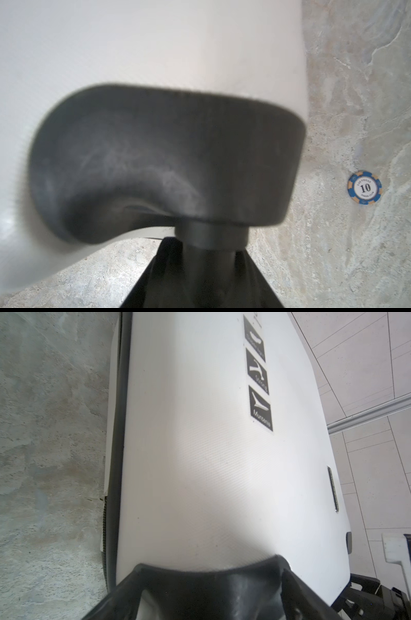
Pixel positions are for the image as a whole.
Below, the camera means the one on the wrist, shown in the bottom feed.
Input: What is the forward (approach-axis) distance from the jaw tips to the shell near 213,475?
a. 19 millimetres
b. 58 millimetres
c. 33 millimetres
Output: a. 19 millimetres
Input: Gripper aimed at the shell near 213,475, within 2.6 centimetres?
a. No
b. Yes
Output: a. No
